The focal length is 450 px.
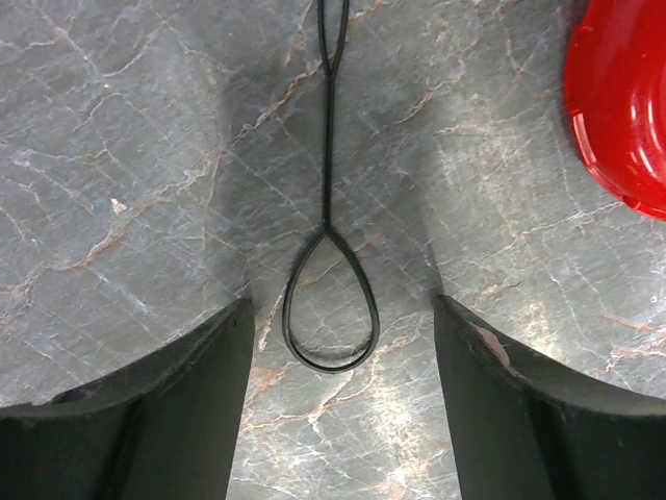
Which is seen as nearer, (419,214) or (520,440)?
(520,440)

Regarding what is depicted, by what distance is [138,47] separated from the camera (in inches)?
4.55

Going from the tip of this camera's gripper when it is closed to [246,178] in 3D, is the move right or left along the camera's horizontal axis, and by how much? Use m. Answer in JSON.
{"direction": "left", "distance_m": 0.028}

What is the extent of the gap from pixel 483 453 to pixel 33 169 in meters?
0.141

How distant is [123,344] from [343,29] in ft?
0.418

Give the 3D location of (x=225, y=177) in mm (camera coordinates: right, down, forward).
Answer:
(-31, -21, 131)

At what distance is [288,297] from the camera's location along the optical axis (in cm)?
14.7

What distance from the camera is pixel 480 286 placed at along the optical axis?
0.146 metres

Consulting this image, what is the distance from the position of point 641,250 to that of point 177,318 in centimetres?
15.4

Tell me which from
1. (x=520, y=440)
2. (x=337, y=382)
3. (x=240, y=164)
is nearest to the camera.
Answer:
(x=520, y=440)

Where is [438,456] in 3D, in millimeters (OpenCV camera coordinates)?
(44, 87, 186)

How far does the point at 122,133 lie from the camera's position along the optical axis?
4.96 inches

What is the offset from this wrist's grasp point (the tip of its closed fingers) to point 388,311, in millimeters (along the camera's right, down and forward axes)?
(16, 2, 3)

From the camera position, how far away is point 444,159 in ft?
0.416

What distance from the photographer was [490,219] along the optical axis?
13.5cm

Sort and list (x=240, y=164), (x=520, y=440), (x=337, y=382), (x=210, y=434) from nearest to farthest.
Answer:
(x=520, y=440)
(x=210, y=434)
(x=240, y=164)
(x=337, y=382)

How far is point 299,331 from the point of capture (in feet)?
0.515

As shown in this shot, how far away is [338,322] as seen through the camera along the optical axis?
15.4cm

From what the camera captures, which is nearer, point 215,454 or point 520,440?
point 520,440

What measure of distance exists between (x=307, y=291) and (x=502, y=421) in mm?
79

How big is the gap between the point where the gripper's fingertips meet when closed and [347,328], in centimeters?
1.1

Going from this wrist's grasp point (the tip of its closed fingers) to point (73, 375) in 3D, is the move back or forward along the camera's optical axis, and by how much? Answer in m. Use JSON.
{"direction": "forward", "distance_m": 0.020}

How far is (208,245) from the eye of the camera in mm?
142

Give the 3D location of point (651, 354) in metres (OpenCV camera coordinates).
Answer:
(0.116, 0.038, 0.158)

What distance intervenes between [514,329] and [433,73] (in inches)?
3.57

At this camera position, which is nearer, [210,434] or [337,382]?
[210,434]

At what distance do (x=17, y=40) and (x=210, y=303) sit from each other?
8.9 centimetres
